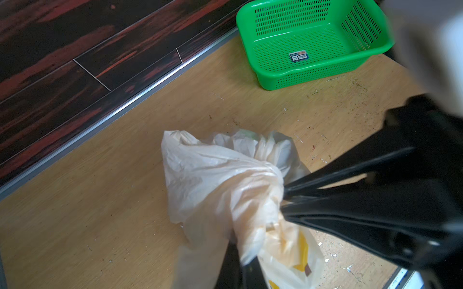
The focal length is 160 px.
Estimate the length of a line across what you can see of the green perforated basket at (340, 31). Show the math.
Real span ≈ 37.1 cm
Edges: (245, 49), (385, 16)
Span in the image = sqrt((385 - 245)^2 + (49 - 16)^2) = 144 px
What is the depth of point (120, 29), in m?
0.36
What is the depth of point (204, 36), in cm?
52.6
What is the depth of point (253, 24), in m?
0.49
